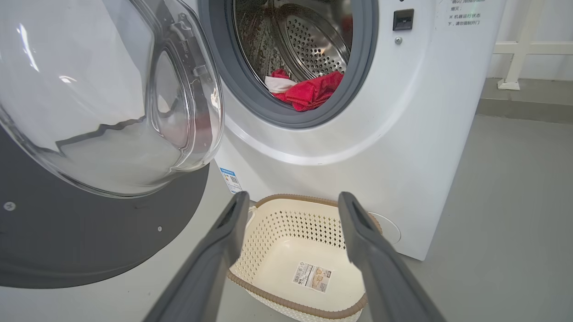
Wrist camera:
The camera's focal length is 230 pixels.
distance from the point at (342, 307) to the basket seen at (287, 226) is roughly 0.230 m
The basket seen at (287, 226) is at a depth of 0.598 m.
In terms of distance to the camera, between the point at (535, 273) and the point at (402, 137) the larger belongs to the point at (535, 273).
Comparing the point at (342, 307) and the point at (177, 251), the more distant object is the point at (177, 251).
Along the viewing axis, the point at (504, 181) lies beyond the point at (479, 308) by 0.242 m.
